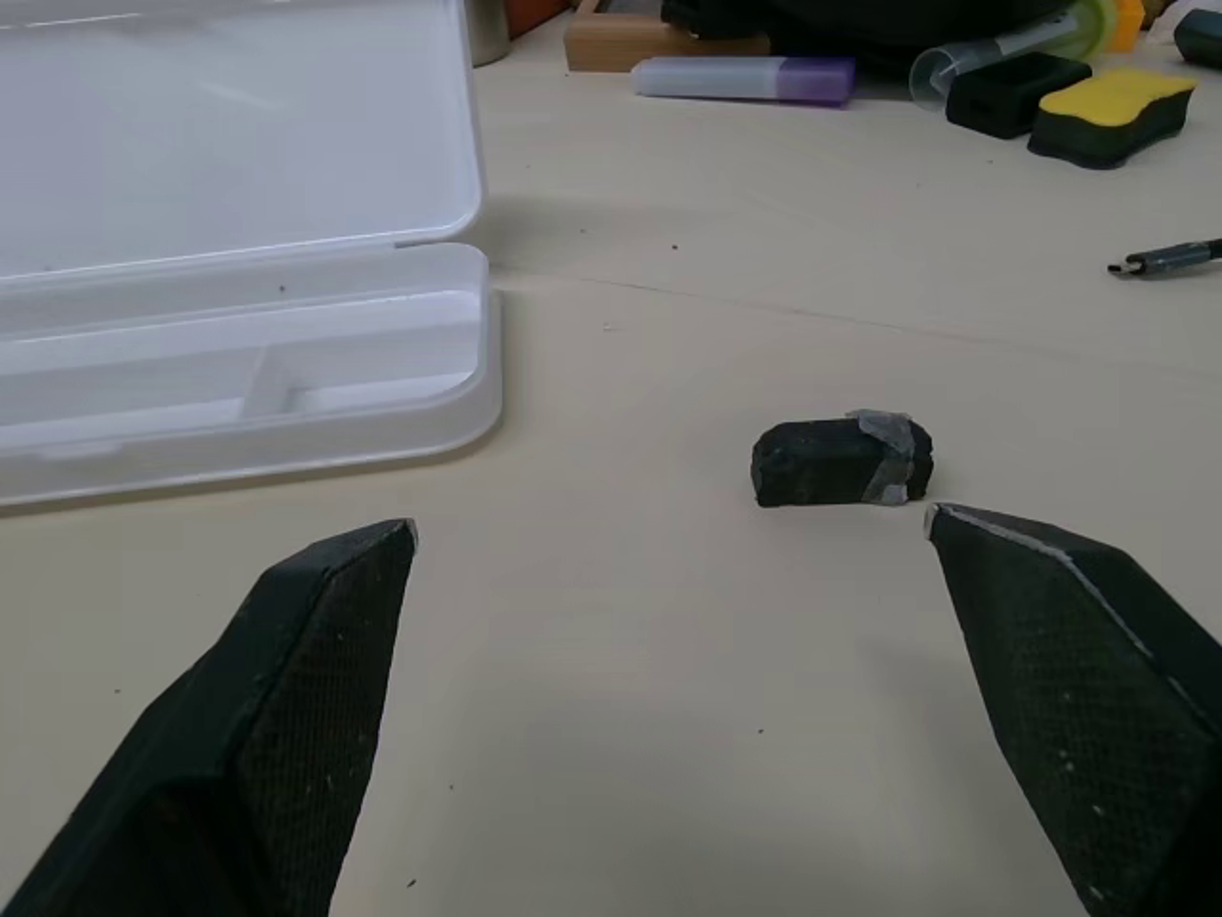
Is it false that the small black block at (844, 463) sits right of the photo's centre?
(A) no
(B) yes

A

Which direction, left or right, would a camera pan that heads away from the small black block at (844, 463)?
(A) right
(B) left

B

